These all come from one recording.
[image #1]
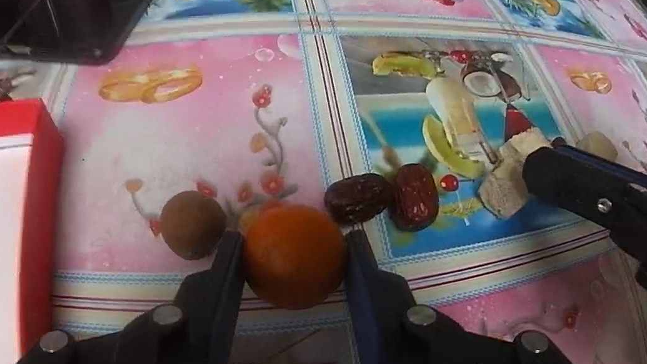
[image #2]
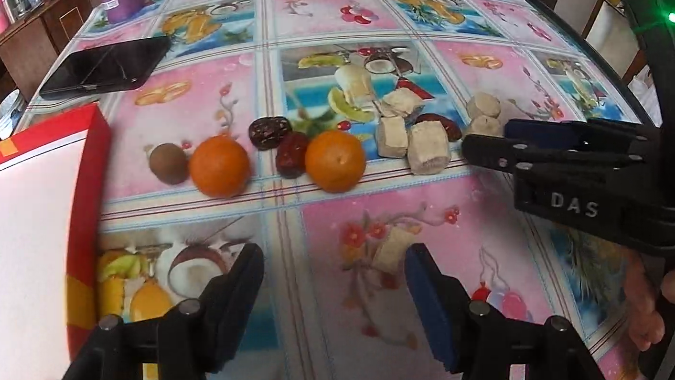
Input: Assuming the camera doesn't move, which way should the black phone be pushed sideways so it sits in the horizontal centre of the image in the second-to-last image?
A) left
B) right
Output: B)
